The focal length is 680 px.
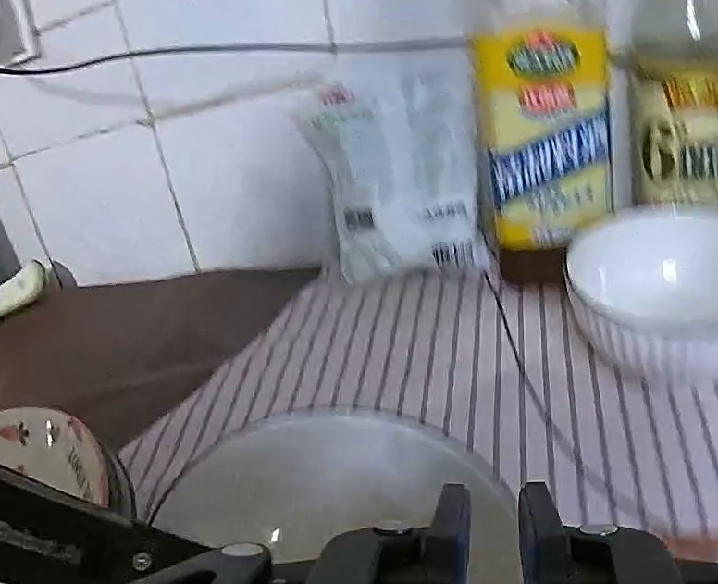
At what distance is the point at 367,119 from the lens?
0.429 meters

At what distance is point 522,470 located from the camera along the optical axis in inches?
11.77

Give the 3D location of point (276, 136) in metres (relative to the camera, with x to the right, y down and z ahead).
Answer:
(-0.061, -0.109, 0.479)

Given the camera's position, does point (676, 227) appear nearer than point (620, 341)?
No

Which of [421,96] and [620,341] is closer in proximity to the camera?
[620,341]

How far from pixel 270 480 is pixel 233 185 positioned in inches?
12.76

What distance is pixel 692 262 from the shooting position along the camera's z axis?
34.5 centimetres

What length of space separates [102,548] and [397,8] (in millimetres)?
374

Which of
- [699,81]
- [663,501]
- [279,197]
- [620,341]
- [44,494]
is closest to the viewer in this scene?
[44,494]

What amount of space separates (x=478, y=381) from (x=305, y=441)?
0.157 meters

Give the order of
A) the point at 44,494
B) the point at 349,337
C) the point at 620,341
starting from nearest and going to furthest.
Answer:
the point at 44,494
the point at 620,341
the point at 349,337

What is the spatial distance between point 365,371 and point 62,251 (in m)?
0.334

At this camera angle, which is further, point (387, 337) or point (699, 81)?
point (387, 337)

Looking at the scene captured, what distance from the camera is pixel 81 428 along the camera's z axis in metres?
0.319

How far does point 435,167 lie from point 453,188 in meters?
0.018

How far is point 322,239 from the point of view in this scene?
0.514 metres

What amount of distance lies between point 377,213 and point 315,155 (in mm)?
80

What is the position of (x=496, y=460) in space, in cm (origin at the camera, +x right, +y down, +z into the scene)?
(6.2, 7.7, 30.7)

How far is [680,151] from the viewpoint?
355 mm

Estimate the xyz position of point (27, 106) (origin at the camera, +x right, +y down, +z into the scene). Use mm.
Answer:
(-273, -150, 500)

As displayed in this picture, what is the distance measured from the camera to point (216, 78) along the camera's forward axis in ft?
1.516

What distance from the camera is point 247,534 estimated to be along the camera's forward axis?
21.5cm

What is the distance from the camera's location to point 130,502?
0.953 ft
